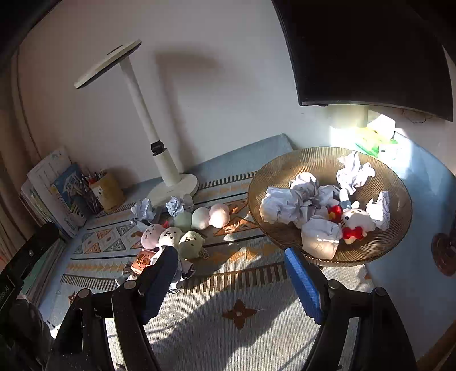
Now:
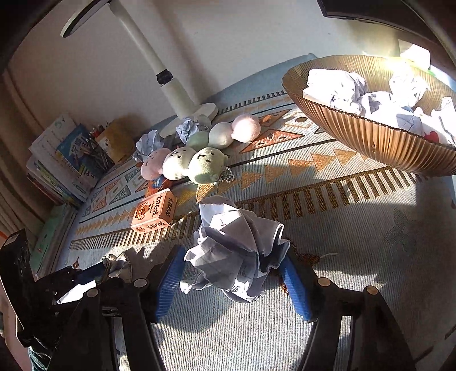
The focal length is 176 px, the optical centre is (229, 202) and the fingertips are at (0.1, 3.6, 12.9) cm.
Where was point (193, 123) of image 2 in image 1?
[180, 203]
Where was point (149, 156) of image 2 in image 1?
[147, 229]
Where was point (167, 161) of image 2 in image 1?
[162, 238]
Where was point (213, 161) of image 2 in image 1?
[195, 245]
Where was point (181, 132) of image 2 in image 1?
[170, 209]
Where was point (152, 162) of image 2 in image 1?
[150, 237]
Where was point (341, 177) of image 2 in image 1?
[278, 262]
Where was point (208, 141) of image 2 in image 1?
[191, 223]
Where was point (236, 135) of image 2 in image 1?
[212, 222]
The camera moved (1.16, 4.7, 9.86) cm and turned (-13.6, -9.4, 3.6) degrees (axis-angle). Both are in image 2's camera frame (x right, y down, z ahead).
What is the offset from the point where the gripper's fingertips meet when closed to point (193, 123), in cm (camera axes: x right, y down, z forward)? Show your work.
In image 1: (180, 203)
Lens distortion: too large to triangulate
Estimated depth ~ 25.2 cm
Right of the camera ~ -5.6 cm
Down from the camera ~ -12.4 cm
Offset = (right, down, depth) - fingertips = (-5.6, -12.4, 25.2) - (0.1, 3.6, 12.9) = (-5.7, -16.0, 12.3) cm
If I closed now, would that point be between the fingertips? no
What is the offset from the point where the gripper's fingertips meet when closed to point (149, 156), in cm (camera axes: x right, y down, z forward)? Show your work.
In image 1: (147, 229)
Lens distortion: too large to triangulate
Estimated depth ~ 20.9 cm
Right of the camera ~ -10.5 cm
Down from the camera ~ -6.0 cm
Offset = (right, down, depth) - fingertips = (-10.5, -6.0, 20.9) - (0.1, 3.6, 12.9) = (-10.6, -9.6, 8.0) cm
If I closed now, would that point be between the fingertips? no
